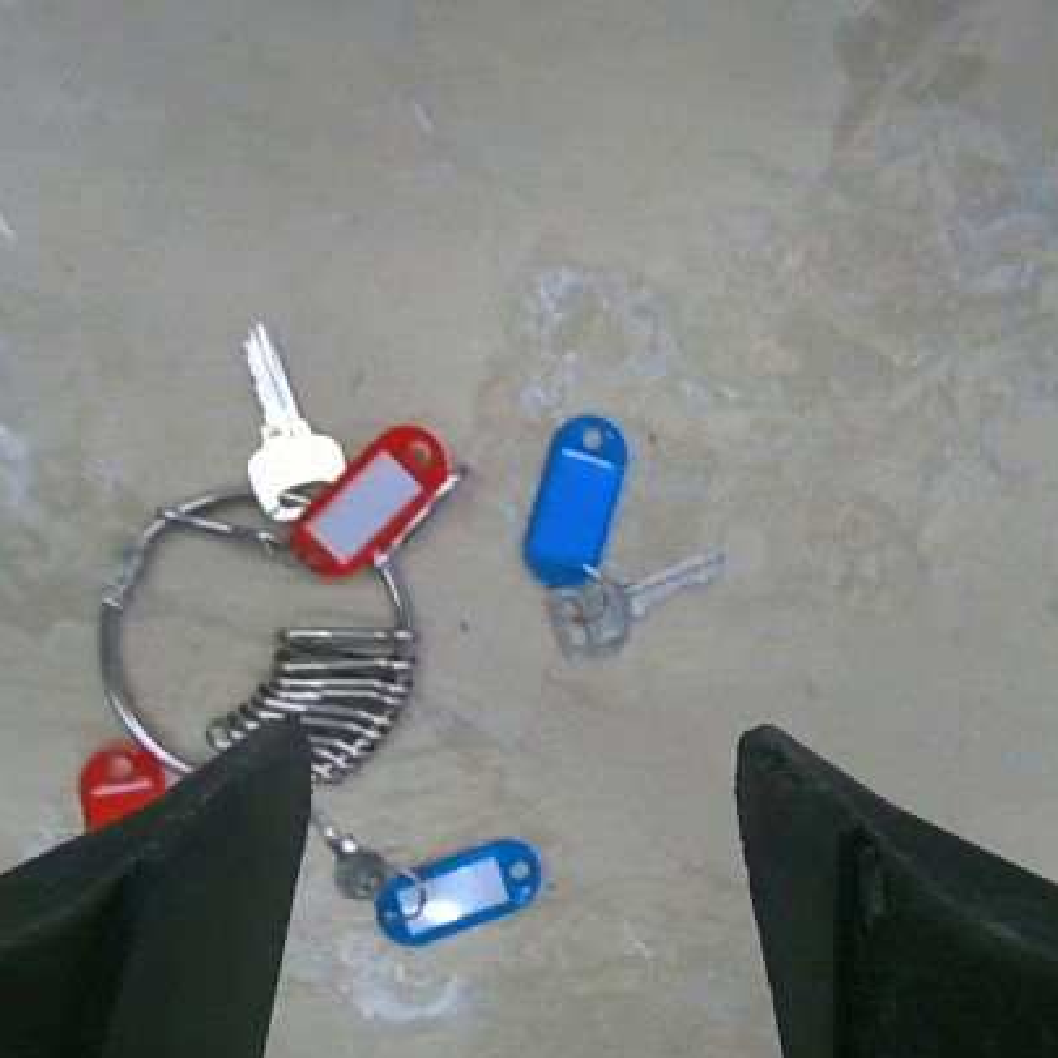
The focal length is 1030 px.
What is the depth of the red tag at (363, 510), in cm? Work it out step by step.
Physical span ≈ 4.8 cm
Opposite edges: (308, 566), (435, 439)
Span in pixels = √((435 - 308)² + (566 - 439)²) = 180 px
Distance = focal length × physical span / span in pixels = 1030 × 4.8 / 180 = 27.5 cm
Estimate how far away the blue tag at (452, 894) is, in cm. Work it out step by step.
Physical span ≈ 4.9 cm
Opposite edges: (379, 921), (539, 863)
Span in pixels = √((539 - 379)² + (921 - 863)²) = 170 px
Distance = focal length × physical span / span in pixels = 1030 × 4.9 / 170 = 29.7 cm
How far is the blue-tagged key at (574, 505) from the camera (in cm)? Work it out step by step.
Physical span ≈ 5.0 cm
Opposite edges: (554, 587), (597, 415)
Span in pixels = √((597 - 554)² + (587 - 415)²) = 177 px
Distance = focal length × physical span / span in pixels = 1030 × 5.0 / 177 = 29.1 cm
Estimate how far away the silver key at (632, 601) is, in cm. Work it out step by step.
Physical span ≈ 5.3 cm
Opposite edges: (554, 633), (721, 566)
Span in pixels = √((721 - 554)² + (633 - 566)²) = 180 px
Distance = focal length × physical span / span in pixels = 1030 × 5.3 / 180 = 30.3 cm
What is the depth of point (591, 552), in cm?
28.9
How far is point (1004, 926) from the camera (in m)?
0.07
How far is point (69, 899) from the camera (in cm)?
8.3
